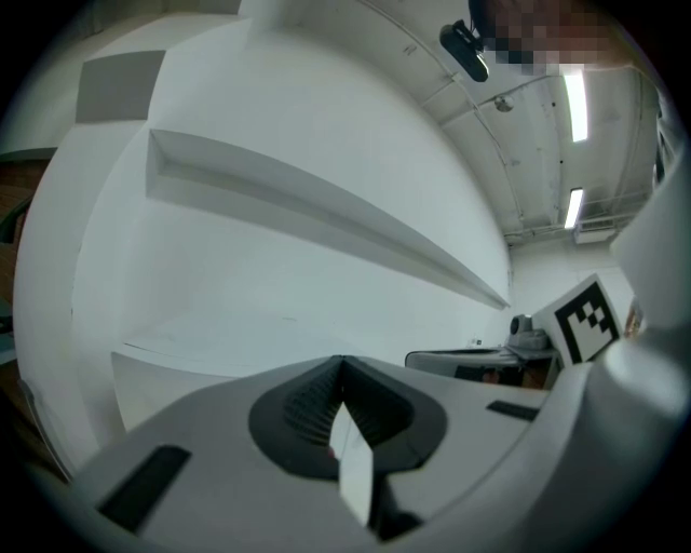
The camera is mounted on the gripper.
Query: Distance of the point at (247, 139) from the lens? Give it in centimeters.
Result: 33.4 centimetres
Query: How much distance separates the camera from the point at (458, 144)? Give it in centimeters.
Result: 134.8 centimetres
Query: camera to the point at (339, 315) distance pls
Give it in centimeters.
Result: 63.3 centimetres
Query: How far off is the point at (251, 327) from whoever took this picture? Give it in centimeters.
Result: 46.0 centimetres
